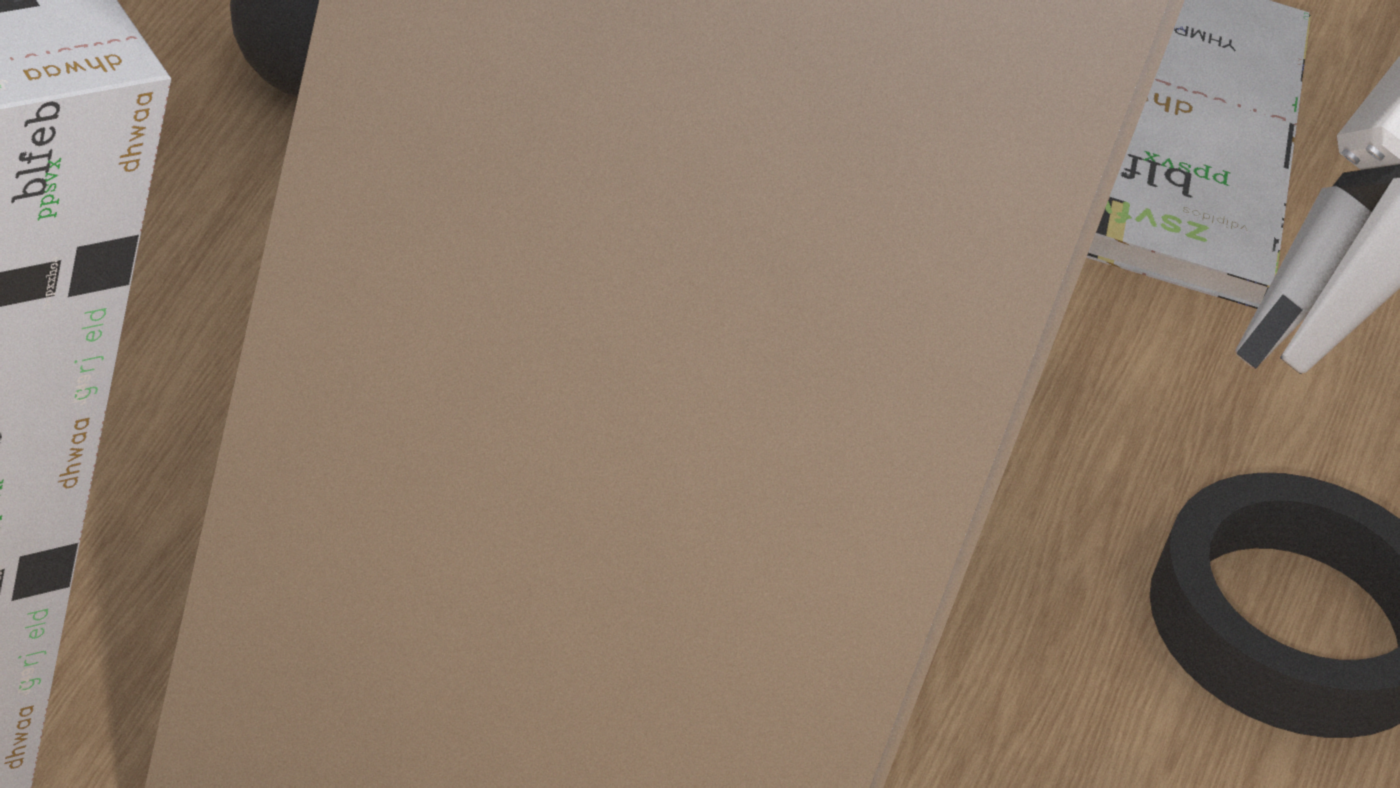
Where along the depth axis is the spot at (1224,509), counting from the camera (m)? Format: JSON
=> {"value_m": 1.56}
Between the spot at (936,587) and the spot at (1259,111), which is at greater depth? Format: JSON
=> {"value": "spot at (1259,111)"}
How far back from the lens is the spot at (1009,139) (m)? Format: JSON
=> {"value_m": 1.10}
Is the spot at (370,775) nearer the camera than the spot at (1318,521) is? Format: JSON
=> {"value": true}
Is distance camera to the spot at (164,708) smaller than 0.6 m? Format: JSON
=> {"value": false}
